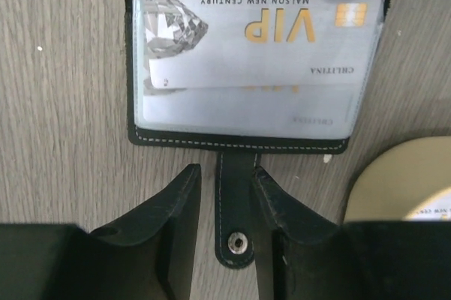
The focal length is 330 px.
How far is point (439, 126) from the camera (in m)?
0.162
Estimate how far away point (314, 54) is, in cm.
12.6
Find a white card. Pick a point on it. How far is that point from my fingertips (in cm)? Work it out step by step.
Where the fingertips would meet: pixel (222, 171), depth: about 14.9 cm
White card: pixel (248, 27), depth: about 11.9 cm
Ahead = object depth - fingertip depth = 11.9 - 14.9 = -3.0 cm
Right of the fingertips: about 1.0 cm
Down from the fingertips: about -5.7 cm
Straight-line distance = sqrt(ahead^2 + right^2 + down^2) = sqrt((-3.0)^2 + 1.0^2 + (-5.7)^2) = 6.5 cm
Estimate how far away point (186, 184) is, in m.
0.116
